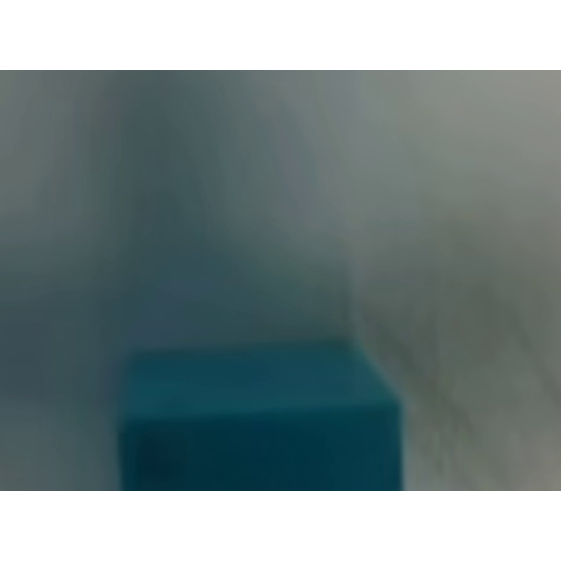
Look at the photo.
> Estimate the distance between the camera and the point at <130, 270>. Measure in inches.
6.7 inches
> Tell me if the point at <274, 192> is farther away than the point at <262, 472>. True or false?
True
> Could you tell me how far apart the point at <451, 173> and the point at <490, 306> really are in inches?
1.1 inches
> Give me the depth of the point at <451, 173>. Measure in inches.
6.6 inches
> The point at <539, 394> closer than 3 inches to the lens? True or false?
False
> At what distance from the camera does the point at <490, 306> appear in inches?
6.9 inches
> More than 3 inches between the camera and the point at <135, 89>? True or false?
True
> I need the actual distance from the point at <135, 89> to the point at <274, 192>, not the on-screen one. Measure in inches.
1.3 inches
